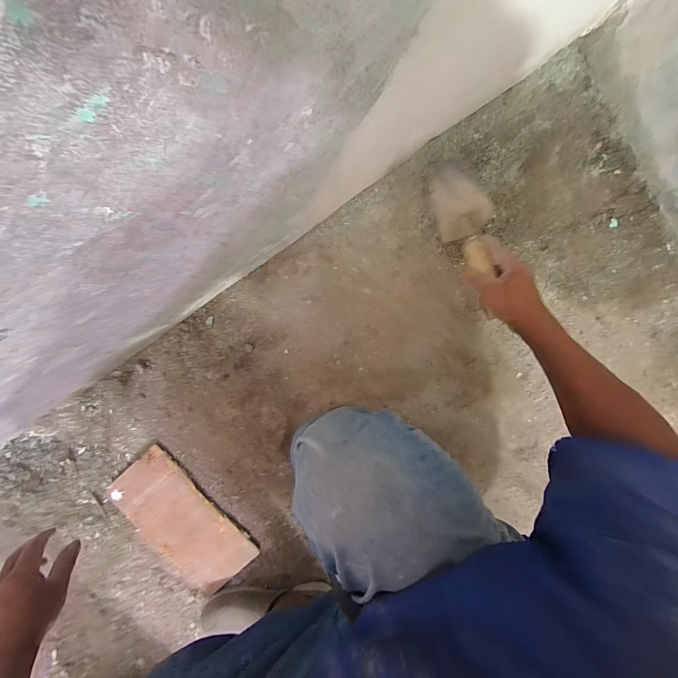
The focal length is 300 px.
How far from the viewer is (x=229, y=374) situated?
585 mm

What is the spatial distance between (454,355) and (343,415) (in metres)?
0.37

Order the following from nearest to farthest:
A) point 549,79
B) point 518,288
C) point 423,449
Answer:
point 423,449 < point 518,288 < point 549,79

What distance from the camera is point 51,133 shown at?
132 mm

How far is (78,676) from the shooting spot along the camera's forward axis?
0.66 meters

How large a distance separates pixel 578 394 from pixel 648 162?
46.7cm

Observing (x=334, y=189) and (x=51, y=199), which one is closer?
(x=51, y=199)

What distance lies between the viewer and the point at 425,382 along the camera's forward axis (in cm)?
59.7

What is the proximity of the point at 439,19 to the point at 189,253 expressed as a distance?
0.975 feet

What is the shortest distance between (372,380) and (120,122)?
51.5 centimetres

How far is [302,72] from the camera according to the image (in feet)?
0.63

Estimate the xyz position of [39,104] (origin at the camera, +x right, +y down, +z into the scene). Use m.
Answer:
(-0.118, -0.093, 0.120)

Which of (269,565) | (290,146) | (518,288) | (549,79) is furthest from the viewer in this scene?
(269,565)

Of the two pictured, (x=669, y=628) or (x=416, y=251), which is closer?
(x=669, y=628)

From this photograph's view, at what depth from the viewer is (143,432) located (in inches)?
23.70

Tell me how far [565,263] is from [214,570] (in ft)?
3.00

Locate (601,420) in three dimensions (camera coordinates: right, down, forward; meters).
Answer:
(0.300, 0.093, 0.348)

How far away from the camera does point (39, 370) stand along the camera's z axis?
35.0 centimetres

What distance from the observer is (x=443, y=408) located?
60.1cm

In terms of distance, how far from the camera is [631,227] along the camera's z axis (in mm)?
557

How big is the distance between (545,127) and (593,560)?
0.66 meters

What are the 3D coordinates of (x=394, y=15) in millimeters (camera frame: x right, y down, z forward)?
(37, -213, 199)

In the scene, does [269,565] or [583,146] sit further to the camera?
[269,565]
